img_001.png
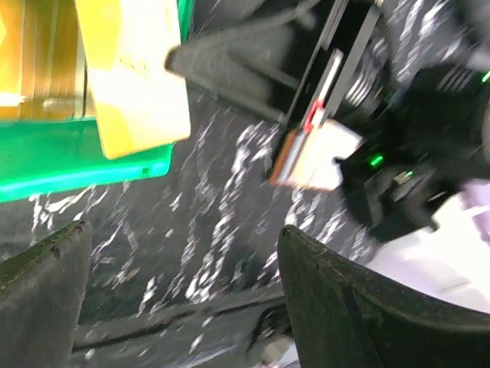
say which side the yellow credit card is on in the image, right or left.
Left.
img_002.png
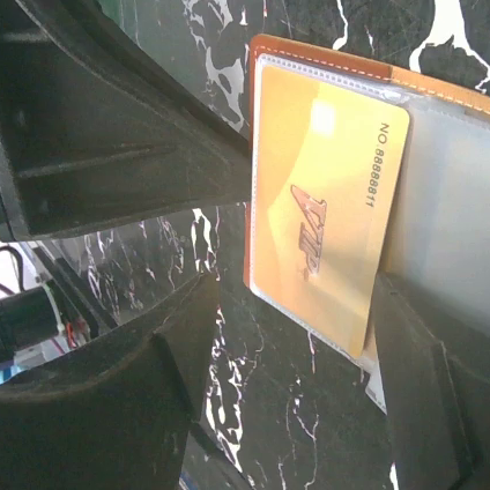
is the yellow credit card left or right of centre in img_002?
Right.
